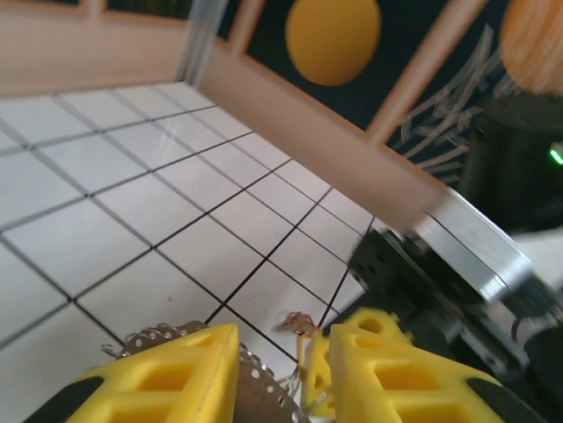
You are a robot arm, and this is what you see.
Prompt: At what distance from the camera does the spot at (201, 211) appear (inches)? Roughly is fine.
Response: 18 inches

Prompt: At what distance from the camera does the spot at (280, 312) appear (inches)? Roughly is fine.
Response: 16 inches

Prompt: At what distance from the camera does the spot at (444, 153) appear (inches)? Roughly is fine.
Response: 25 inches

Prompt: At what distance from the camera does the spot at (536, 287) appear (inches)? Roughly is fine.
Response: 5 inches

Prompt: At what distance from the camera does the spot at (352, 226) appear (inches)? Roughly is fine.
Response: 24 inches

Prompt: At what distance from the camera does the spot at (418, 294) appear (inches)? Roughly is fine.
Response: 7 inches

